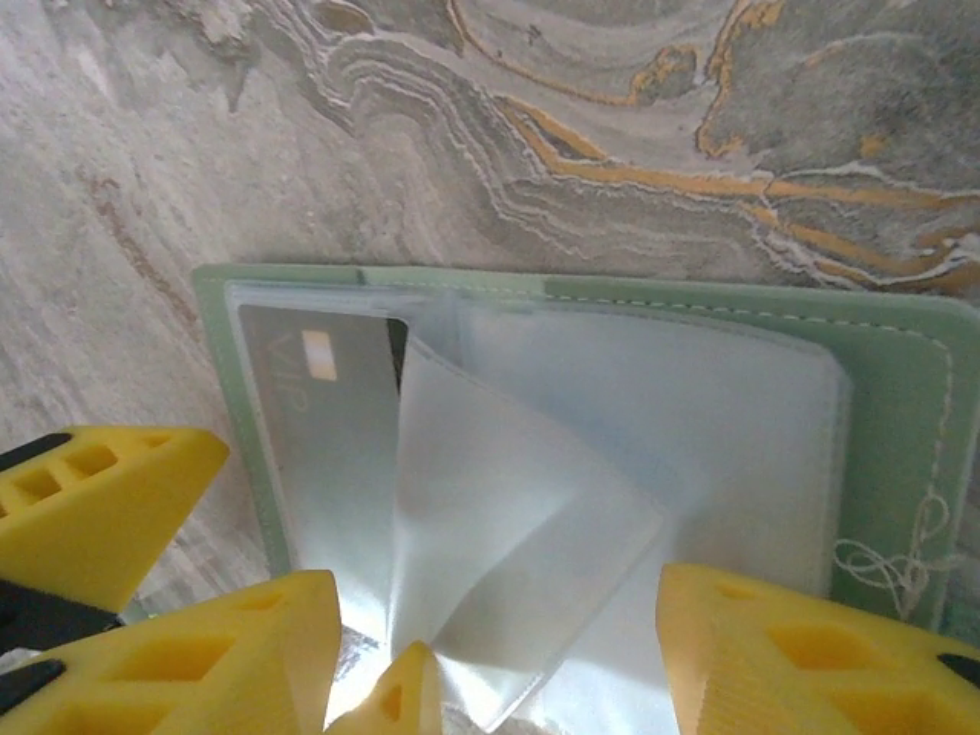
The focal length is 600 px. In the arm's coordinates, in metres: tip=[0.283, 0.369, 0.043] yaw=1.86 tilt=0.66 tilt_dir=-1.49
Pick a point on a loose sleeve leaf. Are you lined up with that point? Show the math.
Loose sleeve leaf: pixel (506, 536)
Spot straight below the gripper: (563, 536)
Error right in the image ≈ -0.012 m
Error up in the image ≈ -0.004 m
Image right, in the arm's axes = (cos(yaw), sin(yaw)) = (cos(1.86), sin(1.86)) = (-0.285, 0.958)
Image up, in the arm's axes = (-sin(yaw), cos(yaw)) = (-0.958, -0.285)
Move = error right × image right + error up × image up = -0.012 × (-0.285, 0.958) + (-0.004) × (-0.958, -0.285) = (0.007, -0.010) m
New position = tip + move = (0.283, 0.369) + (0.007, -0.010) = (0.290, 0.359) m
Length of the move = √(0.007² + (-0.010)²) = 0.012 m
Lined up (within 0.02 m)? 0.012 < 0.02, so yes
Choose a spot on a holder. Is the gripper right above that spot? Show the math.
Holder: pixel (904, 398)
Spot straight below the gripper: (563, 536)
Error right in the image ≈ 0.047 m
Error up in the image ≈ 0.034 m
Image right, in the arm's axes = (cos(yaw), sin(yaw)) = (cos(1.86), sin(1.86)) = (-0.285, 0.958)
Image up, in the arm's axes = (-sin(yaw), cos(yaw)) = (-0.958, -0.285)
Move = error right × image right + error up × image up = 0.047 × (-0.285, 0.958) + 0.034 × (-0.958, -0.285) = (-0.046, 0.035) m
New position = tip + move = (0.283, 0.369) + (-0.046, 0.035) = (0.237, 0.404) m
Length of the move = √((-0.046)² + 0.035²) = 0.058 m
Lined up (within 0.02 m)? 0.058 ≥ 0.02, so no
